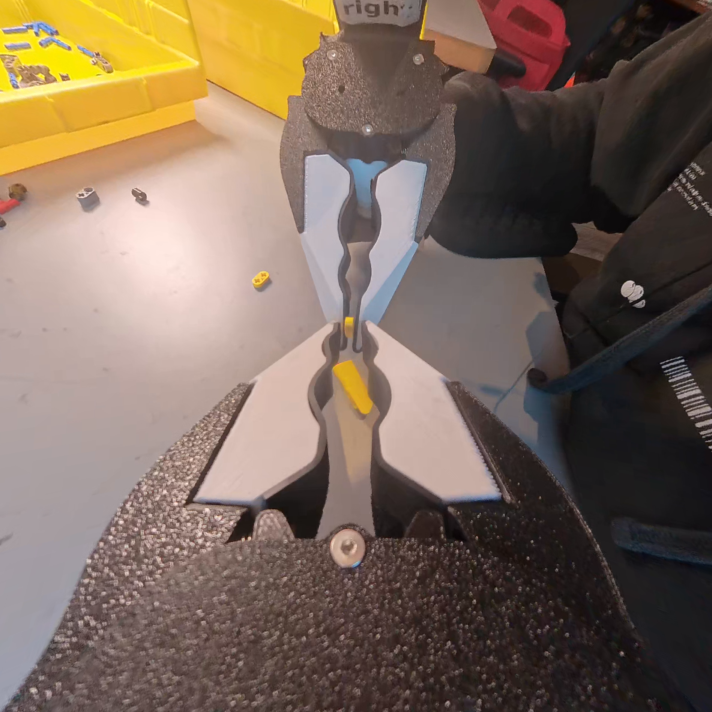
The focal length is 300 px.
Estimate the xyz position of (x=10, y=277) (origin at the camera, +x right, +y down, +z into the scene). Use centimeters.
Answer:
(-22.6, -5.1, 19.9)

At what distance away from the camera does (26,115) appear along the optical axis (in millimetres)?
220

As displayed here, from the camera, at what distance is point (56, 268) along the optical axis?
209mm

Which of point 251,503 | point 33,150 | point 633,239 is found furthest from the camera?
point 33,150

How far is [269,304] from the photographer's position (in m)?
0.226

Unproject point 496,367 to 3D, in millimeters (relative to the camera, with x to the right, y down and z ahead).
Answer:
(109, 9, 233)

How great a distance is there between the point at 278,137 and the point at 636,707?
44.5 centimetres

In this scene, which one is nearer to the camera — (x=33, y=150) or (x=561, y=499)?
(x=561, y=499)

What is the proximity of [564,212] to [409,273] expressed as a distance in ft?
0.620

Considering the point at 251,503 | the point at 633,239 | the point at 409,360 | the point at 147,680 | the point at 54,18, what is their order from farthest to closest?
the point at 54,18 > the point at 633,239 > the point at 409,360 > the point at 251,503 > the point at 147,680

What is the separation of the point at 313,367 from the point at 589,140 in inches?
13.20

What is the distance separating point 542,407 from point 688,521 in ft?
0.315

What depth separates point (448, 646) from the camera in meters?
0.042

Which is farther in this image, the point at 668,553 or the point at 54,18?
the point at 54,18

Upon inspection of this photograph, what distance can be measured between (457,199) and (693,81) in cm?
16.3

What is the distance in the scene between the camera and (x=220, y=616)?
0.044 metres

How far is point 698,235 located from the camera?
0.537 feet

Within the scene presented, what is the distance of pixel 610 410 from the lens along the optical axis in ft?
0.588

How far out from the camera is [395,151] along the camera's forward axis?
0.539ft

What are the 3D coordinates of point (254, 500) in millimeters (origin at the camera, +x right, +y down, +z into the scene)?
(-21, 30, 63)

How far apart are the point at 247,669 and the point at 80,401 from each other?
190mm

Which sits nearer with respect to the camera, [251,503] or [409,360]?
[251,503]

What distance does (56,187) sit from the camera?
24.7 centimetres
